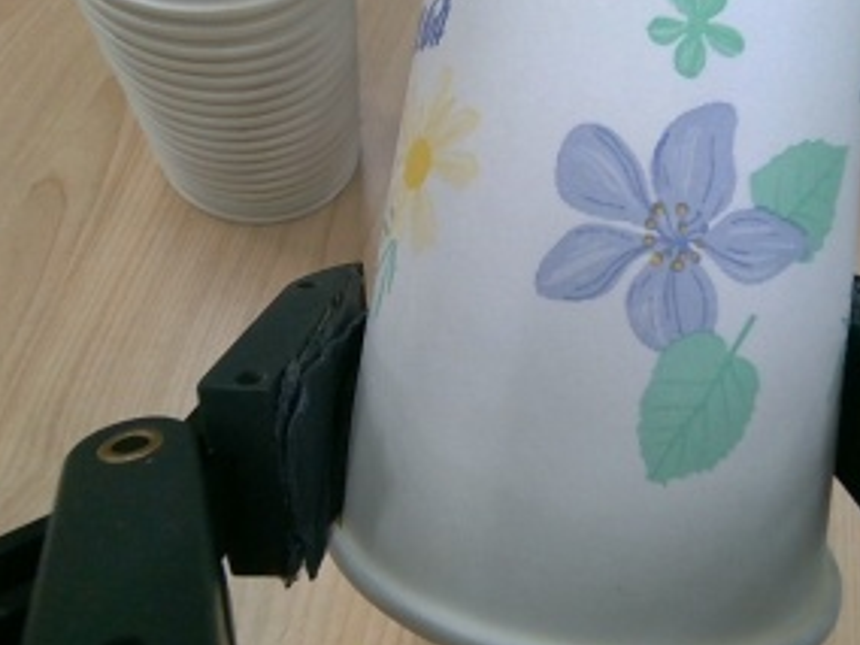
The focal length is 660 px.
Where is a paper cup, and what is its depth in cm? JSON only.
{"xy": [585, 519], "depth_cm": 6.9}
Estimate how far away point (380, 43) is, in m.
0.28
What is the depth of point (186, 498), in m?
0.06
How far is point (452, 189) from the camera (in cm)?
7.3
